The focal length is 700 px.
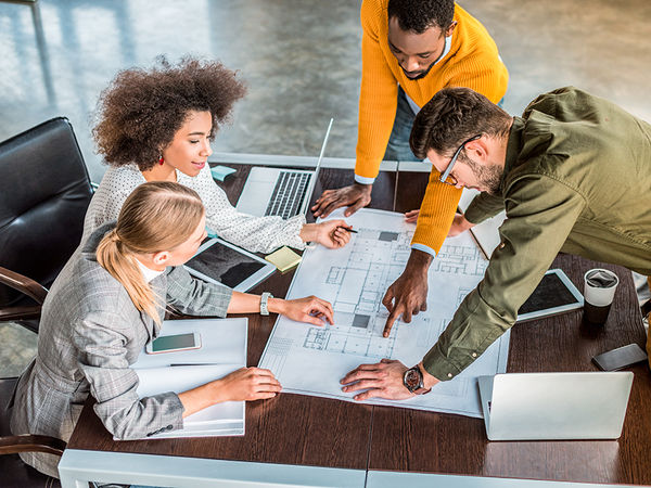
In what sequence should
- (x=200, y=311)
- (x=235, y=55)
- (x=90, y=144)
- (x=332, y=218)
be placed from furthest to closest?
(x=235, y=55), (x=90, y=144), (x=332, y=218), (x=200, y=311)

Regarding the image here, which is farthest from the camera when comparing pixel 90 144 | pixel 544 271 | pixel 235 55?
pixel 235 55

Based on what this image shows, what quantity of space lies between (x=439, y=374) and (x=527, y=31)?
495cm

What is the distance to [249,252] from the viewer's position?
2.13m

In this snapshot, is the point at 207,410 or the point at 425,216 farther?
the point at 425,216

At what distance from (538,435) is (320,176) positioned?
4.22 feet

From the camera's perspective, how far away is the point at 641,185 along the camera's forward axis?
1596 millimetres

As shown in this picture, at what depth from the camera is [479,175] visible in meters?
1.68

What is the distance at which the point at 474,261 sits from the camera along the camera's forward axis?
6.69ft

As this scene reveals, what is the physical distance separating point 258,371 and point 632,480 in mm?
819

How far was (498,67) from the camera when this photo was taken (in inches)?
82.6

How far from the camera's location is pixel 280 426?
1.54 meters

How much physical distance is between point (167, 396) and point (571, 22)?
552 centimetres

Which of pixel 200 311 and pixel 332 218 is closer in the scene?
pixel 200 311

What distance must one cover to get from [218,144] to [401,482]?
3.50m

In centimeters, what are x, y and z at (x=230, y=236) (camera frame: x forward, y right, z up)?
(216, -29, 2)

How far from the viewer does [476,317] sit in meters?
1.56

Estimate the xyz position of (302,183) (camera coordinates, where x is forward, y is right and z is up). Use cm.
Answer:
(245, -8, 21)

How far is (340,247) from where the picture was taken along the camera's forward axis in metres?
2.13

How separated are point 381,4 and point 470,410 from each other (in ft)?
4.28

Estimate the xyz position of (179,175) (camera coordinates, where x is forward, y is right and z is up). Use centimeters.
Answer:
(221, -46, 22)

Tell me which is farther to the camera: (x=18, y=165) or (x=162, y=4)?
(x=162, y=4)

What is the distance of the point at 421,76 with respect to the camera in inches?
80.7
